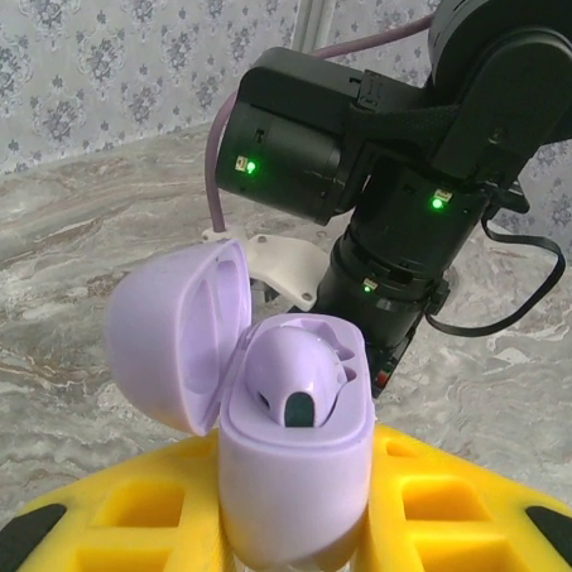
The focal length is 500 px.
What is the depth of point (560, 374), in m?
0.465
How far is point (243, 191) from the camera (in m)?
0.236
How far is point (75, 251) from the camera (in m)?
0.463
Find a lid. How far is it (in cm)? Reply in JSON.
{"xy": [181, 312], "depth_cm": 6.0}
